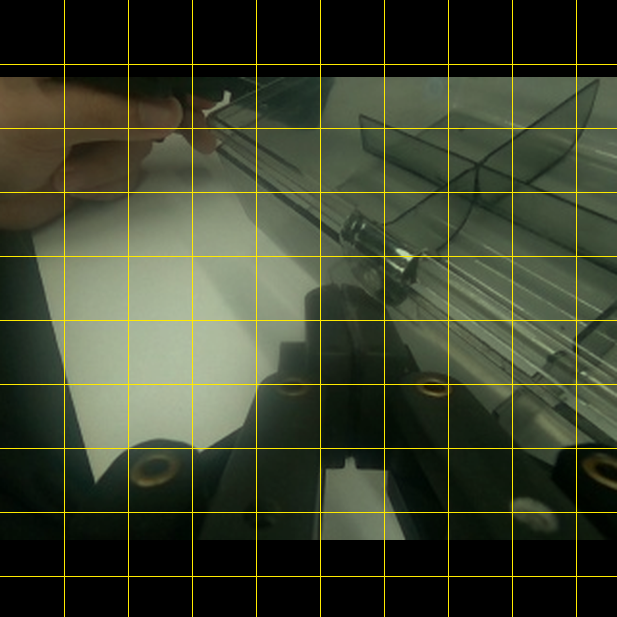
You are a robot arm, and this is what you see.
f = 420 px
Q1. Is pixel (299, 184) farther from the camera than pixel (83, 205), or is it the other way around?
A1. pixel (83, 205)

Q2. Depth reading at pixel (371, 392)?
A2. 78 mm

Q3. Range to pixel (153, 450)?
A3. 61 mm

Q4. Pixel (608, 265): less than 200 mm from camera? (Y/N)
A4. Y

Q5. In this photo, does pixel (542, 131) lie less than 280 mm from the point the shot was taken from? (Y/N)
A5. Y

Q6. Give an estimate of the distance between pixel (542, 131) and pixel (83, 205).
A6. 228 mm

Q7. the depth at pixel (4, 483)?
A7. 194 mm

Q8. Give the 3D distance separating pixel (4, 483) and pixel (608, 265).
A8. 263 mm

